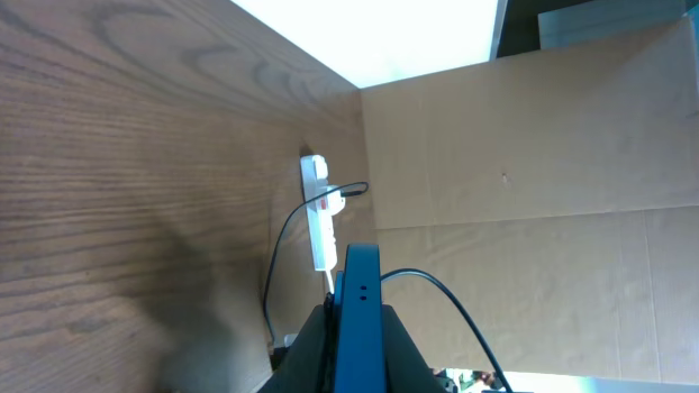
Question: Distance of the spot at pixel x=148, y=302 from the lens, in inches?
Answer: Roughly 12.9in from the viewpoint.

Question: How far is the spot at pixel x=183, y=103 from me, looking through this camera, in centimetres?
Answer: 39.3cm.

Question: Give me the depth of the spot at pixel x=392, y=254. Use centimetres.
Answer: 102.3cm or so.

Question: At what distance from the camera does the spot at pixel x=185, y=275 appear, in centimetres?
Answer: That's 37.1cm.

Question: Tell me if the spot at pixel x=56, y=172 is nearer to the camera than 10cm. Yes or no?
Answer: No.

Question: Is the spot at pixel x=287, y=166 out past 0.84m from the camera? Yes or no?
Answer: No.

